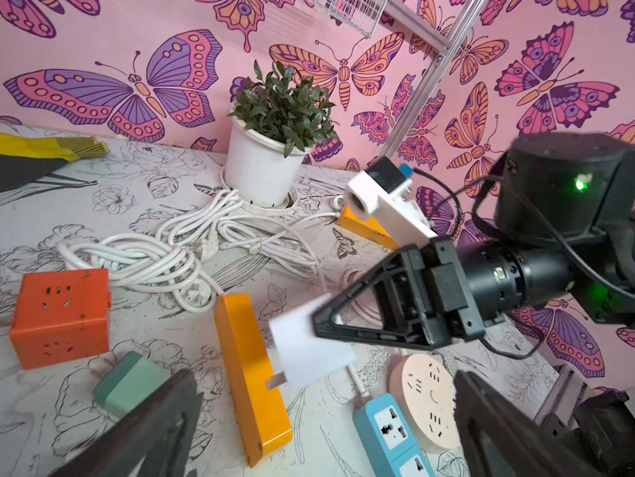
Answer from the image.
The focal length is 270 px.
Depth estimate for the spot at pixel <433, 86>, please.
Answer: 31.4 inches
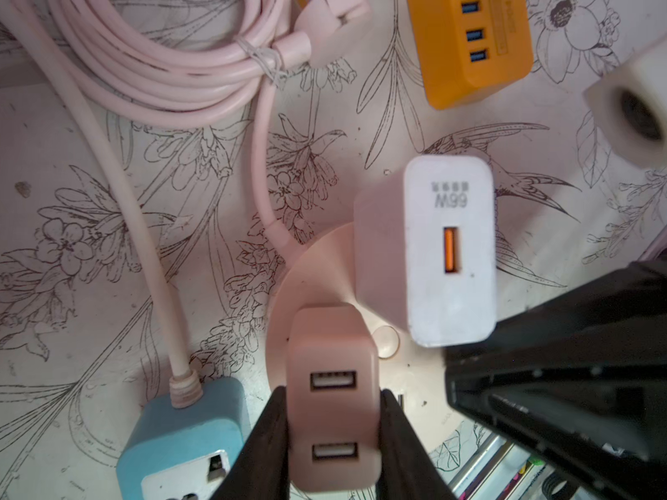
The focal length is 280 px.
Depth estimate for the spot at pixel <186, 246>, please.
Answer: 5.4 inches
